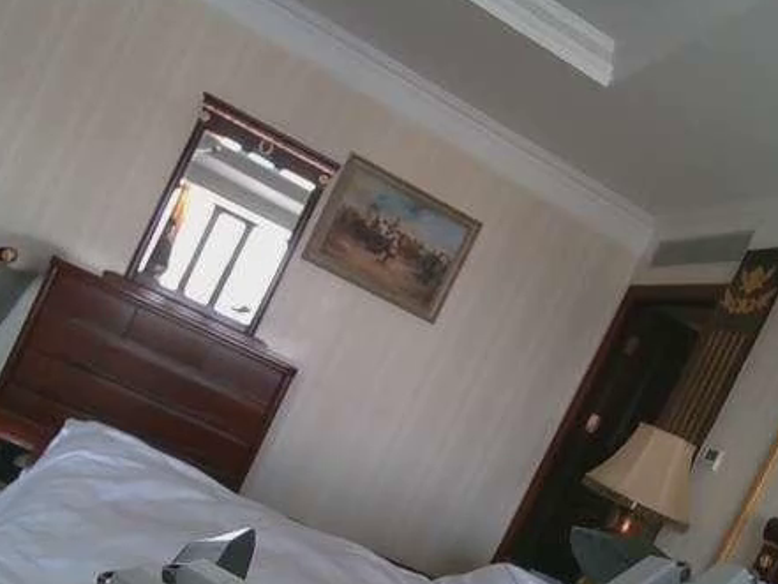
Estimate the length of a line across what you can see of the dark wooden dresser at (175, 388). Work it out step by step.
Real size: about 107.9 cm
Opposite edges: (26, 326), (266, 427)
Apparent size = sqrt((266 - 26)^2 + (427 - 326)^2) = 260 px
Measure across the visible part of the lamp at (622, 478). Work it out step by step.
Real size: about 36.6 cm
Opposite edges: (584, 476), (688, 484)
Apparent size = sqrt((688 - 584)^2 + (484 - 476)^2) = 104 px
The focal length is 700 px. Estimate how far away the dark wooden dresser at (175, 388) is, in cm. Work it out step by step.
Depth = focal length * real size / apparent size = 700 * 107.9 / 260 = 290.5 cm
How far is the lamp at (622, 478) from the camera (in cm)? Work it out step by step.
Depth = focal length * real size / apparent size = 700 * 36.6 / 104 = 246.3 cm
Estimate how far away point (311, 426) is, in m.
3.574
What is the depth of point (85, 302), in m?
2.881
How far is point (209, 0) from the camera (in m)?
3.219
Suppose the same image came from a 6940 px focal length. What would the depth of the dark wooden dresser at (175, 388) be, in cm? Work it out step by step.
Depth = focal length * real size / apparent size = 6940 * 107.9 / 260 = 2880.1 cm
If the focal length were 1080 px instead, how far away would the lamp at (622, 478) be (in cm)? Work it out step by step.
Depth = focal length * real size / apparent size = 1080 * 36.6 / 104 = 380.1 cm
